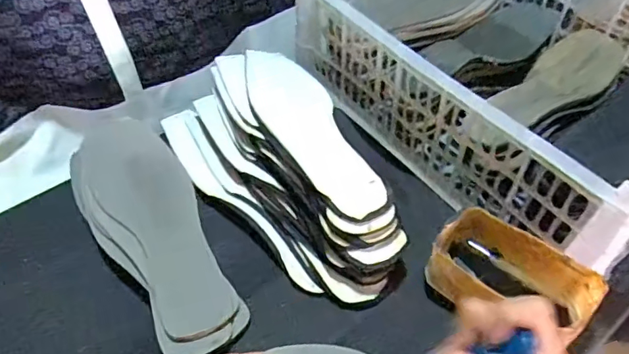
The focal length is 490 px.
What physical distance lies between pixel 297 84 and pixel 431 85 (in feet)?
0.536

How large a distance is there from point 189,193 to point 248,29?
14.94 inches

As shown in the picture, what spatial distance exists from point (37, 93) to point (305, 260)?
437 mm

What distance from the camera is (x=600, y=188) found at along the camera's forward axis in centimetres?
34.8

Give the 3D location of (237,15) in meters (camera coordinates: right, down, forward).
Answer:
(-0.119, -0.249, 0.751)

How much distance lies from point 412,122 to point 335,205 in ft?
0.485

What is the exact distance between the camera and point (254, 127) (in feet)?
1.600

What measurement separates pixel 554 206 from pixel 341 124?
0.276 metres

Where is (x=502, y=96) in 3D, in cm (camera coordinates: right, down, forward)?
(19.9, -8.5, 51.4)

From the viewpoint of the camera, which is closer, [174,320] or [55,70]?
[174,320]

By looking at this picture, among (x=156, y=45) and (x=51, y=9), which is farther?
(x=156, y=45)

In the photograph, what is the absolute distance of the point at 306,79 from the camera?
0.558 metres

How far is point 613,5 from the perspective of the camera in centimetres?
56.6

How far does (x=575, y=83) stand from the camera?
529 millimetres

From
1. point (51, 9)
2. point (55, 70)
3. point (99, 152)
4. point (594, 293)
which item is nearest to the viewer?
point (594, 293)

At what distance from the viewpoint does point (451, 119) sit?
45.5 centimetres

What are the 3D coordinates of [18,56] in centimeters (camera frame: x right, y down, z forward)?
(-35.4, -14.4, 58.2)

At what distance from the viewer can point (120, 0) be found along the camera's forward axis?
0.602 meters

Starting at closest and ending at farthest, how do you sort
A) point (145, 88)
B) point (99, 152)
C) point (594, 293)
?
point (594, 293), point (99, 152), point (145, 88)

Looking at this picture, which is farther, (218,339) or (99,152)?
(99,152)

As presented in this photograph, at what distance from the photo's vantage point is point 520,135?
388 millimetres

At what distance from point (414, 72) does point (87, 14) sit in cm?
40.3

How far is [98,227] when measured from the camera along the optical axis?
463 mm
